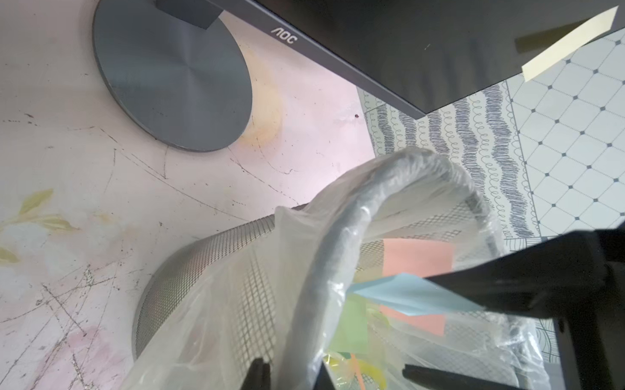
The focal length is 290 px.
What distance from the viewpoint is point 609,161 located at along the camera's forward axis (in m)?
0.534

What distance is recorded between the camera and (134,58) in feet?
1.005

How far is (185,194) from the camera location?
0.331 metres

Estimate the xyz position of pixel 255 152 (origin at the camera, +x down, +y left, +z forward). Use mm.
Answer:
(-58, 87, 424)

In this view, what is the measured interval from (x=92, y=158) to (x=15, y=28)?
4.68 inches

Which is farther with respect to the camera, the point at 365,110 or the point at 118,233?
the point at 365,110

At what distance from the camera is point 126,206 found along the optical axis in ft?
0.921

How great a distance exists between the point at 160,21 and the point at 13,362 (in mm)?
346

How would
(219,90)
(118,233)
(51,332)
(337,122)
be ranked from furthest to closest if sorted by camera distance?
1. (337,122)
2. (219,90)
3. (118,233)
4. (51,332)

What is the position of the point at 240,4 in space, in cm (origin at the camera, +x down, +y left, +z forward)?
(-11.7, 4.8, 19.2)

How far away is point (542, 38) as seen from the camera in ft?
1.053

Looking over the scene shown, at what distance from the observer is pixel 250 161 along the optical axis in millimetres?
414

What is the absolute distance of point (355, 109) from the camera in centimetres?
66.3

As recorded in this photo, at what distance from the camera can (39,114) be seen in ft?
0.794

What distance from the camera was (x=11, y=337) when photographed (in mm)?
200

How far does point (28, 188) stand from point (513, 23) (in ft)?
1.479

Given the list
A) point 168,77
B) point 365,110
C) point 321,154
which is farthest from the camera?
point 365,110

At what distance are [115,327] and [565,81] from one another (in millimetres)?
747

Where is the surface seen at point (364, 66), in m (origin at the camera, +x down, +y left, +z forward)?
(-0.119, -0.050, 0.300)

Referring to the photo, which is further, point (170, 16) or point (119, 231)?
point (170, 16)

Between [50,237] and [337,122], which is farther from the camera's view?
[337,122]

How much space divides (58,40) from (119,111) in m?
0.075

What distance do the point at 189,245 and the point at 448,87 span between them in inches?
14.45
